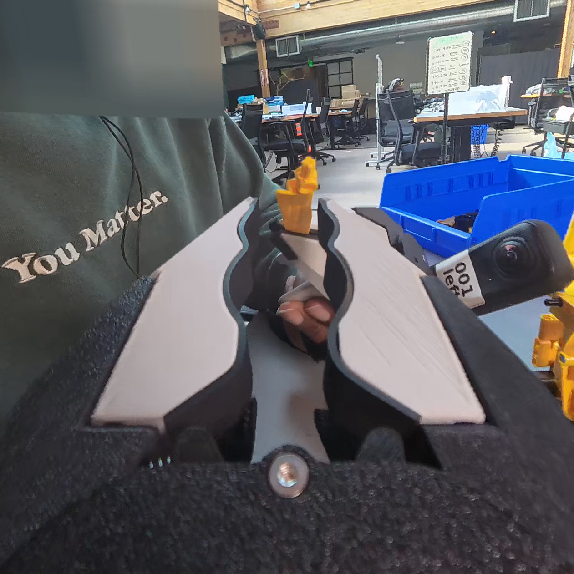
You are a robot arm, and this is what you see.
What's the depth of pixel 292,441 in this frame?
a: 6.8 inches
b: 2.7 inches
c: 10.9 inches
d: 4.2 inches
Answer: c
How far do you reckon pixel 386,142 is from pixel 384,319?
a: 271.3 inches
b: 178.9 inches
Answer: b
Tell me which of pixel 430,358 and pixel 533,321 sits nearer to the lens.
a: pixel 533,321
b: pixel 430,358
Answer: b
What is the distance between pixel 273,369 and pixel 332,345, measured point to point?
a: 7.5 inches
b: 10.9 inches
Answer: b
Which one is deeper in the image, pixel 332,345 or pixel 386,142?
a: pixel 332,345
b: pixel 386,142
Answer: b
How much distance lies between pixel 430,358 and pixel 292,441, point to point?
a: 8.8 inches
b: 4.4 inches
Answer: a
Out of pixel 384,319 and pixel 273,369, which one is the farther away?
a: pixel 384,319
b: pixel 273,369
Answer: b
